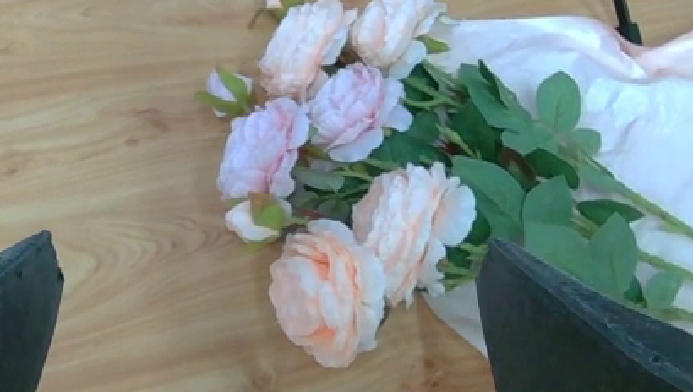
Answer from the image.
How far off is the spot at (639, 149) from whoever took this picture?
Approximately 19.0 inches.
Range to the spot at (692, 186)?
I'd estimate 18.8 inches.
Would you say the spot at (376, 110) lies more than 30 inches from where the camera is?
No
How much farther into the scene does the spot at (465, 139) lie than the spot at (374, 279)?
I'd say 2.3 inches.
How far into the scene is the spot at (245, 127), counting from the camera?
Somewhere near 15.4 inches.
What distance separates the spot at (303, 198) from the camera?
16.2 inches or so.
